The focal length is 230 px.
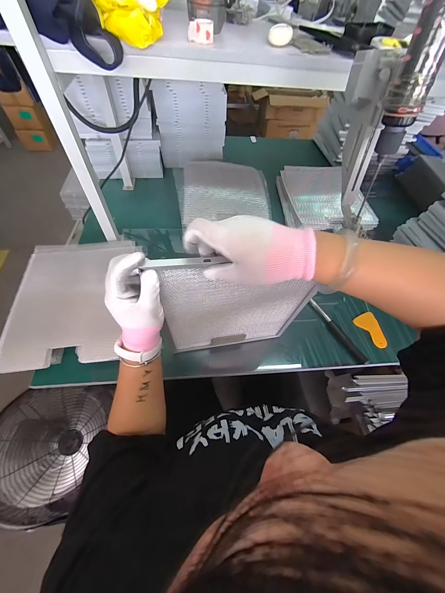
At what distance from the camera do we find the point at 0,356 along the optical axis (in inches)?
19.54

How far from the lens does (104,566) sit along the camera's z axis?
27.6 centimetres

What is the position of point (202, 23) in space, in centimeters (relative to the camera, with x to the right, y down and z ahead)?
(-3.4, -46.9, 39.5)

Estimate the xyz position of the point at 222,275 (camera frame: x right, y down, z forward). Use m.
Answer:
(0.000, -0.027, 0.289)

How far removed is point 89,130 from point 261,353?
1257 millimetres

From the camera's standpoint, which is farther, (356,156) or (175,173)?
(175,173)

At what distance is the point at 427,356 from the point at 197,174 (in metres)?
0.90

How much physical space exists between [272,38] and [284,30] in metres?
0.02

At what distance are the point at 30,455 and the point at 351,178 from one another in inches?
46.46

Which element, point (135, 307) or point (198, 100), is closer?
point (135, 307)

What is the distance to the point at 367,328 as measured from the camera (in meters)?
0.64

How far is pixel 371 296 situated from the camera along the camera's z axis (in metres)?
0.27

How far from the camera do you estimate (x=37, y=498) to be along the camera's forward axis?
717 millimetres

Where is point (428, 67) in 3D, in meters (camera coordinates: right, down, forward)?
(0.209, -0.232, 0.233)

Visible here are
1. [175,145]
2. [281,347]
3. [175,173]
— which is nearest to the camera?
[175,173]

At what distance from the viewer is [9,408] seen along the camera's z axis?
0.78m

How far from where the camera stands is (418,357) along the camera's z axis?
0.27m

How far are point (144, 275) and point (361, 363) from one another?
22.64 inches

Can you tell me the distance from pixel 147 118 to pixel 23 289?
0.66 metres

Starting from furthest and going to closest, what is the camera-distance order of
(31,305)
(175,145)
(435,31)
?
1. (175,145)
2. (31,305)
3. (435,31)

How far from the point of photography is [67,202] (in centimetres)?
128.2

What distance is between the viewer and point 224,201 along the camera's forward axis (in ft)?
2.56
